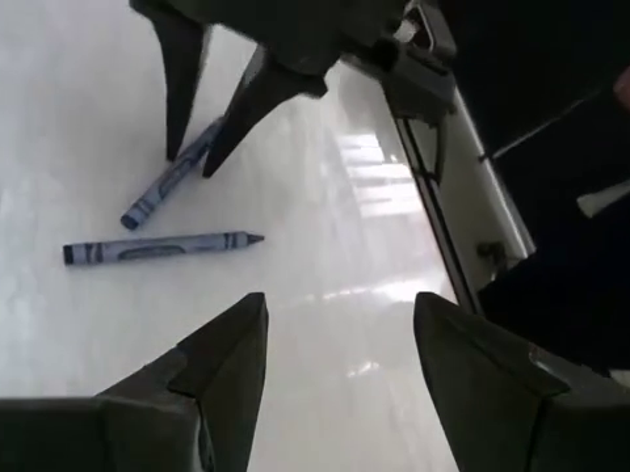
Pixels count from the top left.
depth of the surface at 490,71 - 184.6 centimetres
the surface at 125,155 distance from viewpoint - 21.5 centimetres
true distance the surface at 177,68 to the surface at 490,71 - 194.0 centimetres
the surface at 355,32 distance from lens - 17.4 centimetres
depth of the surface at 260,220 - 25.0 centimetres
